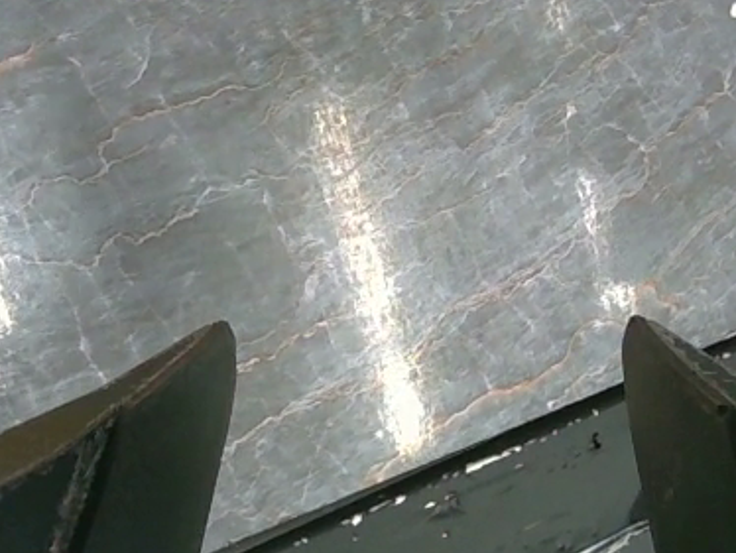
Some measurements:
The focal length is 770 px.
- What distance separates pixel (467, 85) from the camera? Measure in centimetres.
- Approximately 29.2 centimetres.
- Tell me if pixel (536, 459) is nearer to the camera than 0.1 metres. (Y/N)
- N.
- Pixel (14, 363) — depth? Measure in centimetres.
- Approximately 26.0 centimetres.
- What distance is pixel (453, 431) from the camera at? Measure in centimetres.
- Approximately 31.8 centimetres.
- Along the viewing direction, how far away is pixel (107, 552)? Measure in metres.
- Approximately 0.095 metres.
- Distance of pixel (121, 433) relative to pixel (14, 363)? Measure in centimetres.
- Approximately 18.1 centimetres.
